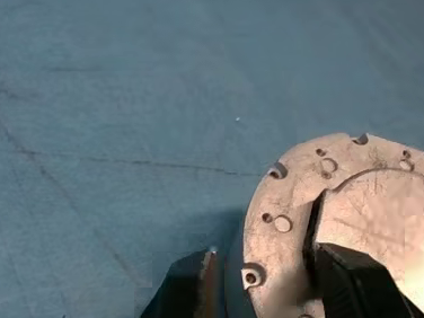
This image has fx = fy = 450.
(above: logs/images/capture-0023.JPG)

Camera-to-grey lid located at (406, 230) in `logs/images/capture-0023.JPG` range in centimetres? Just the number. 12.5
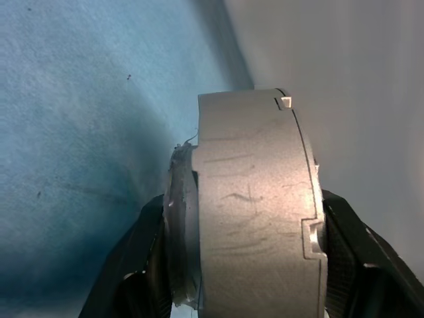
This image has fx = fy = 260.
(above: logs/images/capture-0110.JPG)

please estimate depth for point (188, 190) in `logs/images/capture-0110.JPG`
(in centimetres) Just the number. 7.5
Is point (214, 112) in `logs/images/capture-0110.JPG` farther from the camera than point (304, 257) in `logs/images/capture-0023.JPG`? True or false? false
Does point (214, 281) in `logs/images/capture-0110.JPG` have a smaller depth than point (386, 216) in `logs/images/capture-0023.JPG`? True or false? true
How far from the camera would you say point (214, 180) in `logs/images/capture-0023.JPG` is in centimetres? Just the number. 17.3
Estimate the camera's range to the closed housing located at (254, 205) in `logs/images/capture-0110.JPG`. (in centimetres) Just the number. 6.5
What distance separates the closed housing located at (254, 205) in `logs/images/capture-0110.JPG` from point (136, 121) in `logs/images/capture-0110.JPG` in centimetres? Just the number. 9.5
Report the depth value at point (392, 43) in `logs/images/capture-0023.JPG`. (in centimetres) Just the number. 40.6
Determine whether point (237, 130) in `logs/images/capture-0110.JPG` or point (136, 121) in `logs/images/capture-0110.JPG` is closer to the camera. point (237, 130) in `logs/images/capture-0110.JPG`
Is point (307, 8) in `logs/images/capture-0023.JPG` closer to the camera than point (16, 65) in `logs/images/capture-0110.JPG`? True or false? false
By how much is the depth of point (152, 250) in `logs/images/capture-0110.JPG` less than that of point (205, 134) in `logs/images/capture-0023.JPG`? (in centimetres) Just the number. 12.2
